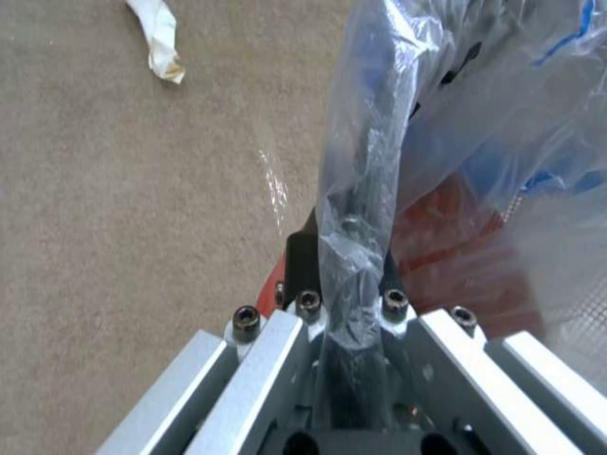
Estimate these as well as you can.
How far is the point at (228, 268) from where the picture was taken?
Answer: 0.514 m
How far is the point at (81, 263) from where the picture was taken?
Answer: 0.442 m
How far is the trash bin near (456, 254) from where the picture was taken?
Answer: 0.201 m
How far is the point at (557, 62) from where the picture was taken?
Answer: 0.139 m
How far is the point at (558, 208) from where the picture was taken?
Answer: 0.172 m
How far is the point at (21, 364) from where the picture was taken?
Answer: 0.375 m
